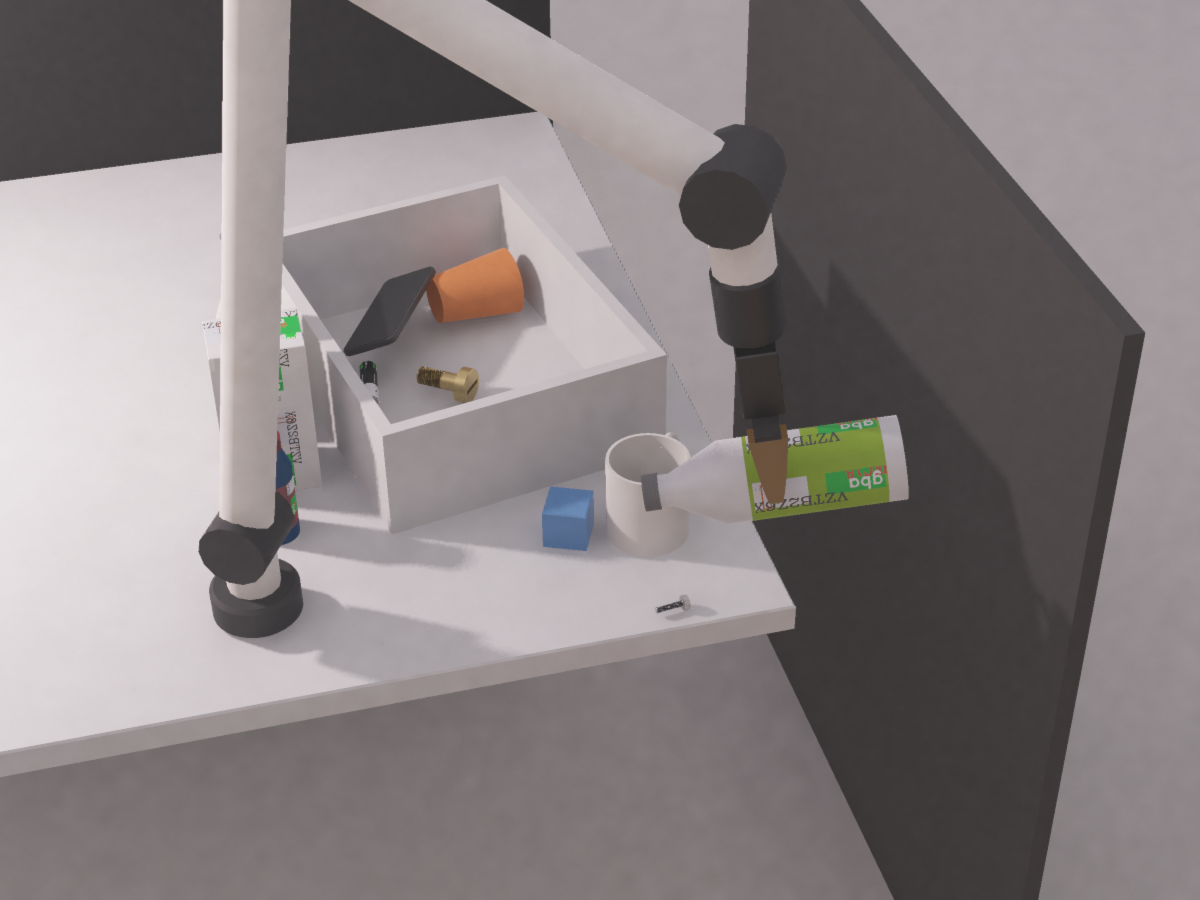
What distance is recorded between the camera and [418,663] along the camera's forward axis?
70.01 inches

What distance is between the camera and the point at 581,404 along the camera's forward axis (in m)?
1.938

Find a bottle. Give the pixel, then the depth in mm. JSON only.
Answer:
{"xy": [811, 477], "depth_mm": 1547}

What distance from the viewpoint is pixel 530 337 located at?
7.174ft

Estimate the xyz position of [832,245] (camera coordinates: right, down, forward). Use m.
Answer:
(0.289, -0.254, 2.450)

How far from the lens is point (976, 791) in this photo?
7.433ft

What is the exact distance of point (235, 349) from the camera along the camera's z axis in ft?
5.318

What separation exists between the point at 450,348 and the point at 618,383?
29.5 cm

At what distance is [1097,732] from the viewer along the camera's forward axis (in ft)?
9.443

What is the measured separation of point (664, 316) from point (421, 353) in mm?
1635

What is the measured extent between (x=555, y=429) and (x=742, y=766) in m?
1.039

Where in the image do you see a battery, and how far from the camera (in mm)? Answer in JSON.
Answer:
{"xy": [370, 378], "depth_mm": 2096}

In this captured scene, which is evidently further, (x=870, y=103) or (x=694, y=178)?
(x=870, y=103)

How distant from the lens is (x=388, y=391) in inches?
82.99

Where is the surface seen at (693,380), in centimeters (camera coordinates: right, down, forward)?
(17.0, -12.6, 359.3)

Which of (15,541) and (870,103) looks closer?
(15,541)

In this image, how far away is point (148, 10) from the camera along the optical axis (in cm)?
239.9

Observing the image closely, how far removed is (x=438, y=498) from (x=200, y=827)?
1036 millimetres

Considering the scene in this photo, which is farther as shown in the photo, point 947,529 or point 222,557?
point 947,529
